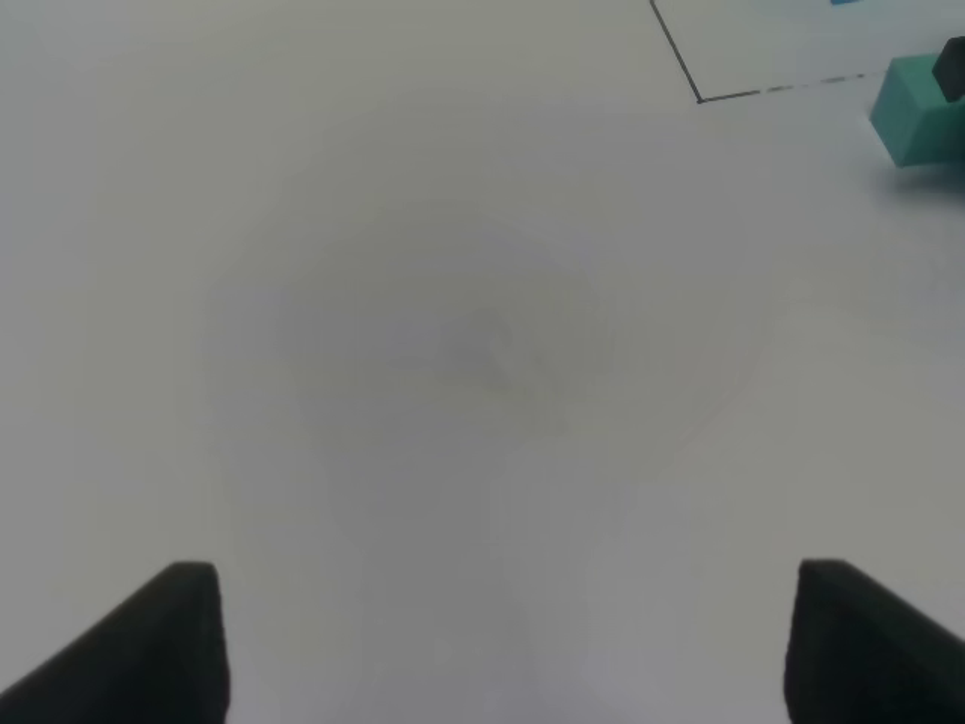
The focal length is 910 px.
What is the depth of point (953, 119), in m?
0.456
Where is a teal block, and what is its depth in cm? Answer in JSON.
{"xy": [920, 110], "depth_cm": 45.6}
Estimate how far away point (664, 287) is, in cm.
44.3
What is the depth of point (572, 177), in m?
0.489
